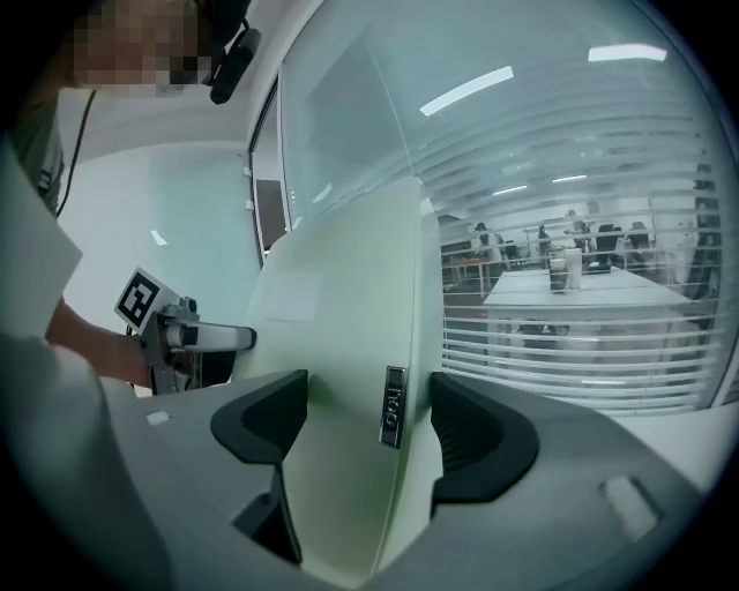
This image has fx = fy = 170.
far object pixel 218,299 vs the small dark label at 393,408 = pixel 218,299
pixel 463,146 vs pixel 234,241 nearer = pixel 463,146
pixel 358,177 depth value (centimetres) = 35.8
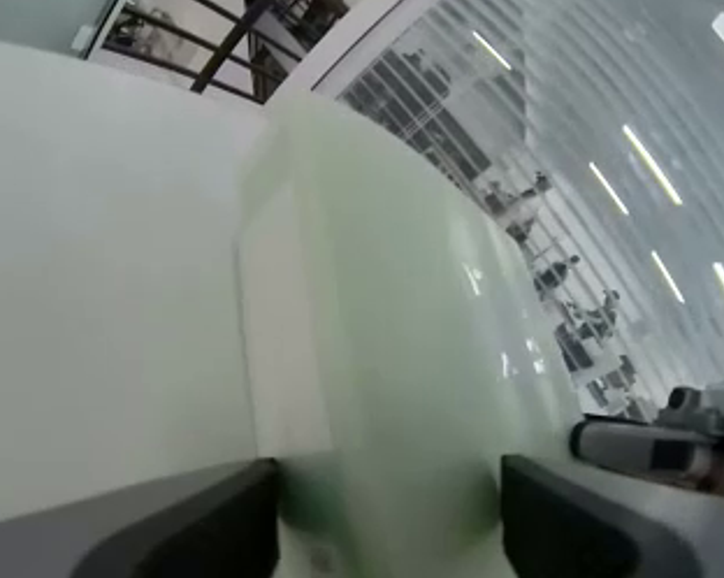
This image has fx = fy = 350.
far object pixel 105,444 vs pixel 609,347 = pixel 609,347
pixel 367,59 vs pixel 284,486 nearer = pixel 284,486
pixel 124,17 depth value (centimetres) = 114.5
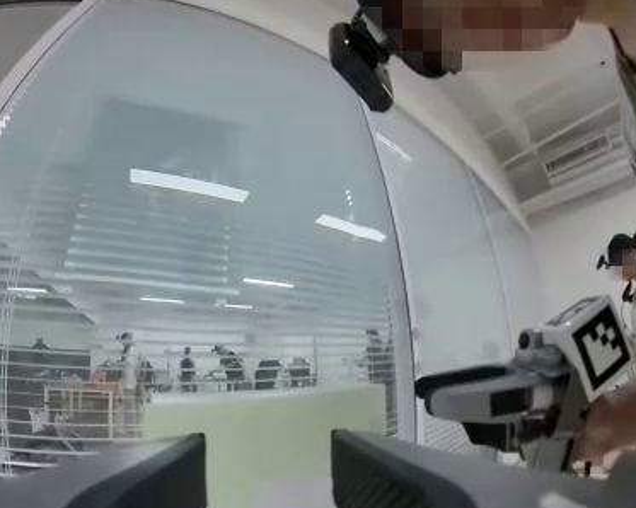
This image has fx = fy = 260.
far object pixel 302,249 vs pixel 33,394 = pixel 302,249
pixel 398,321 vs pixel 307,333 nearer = pixel 307,333
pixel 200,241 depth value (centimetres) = 44.5
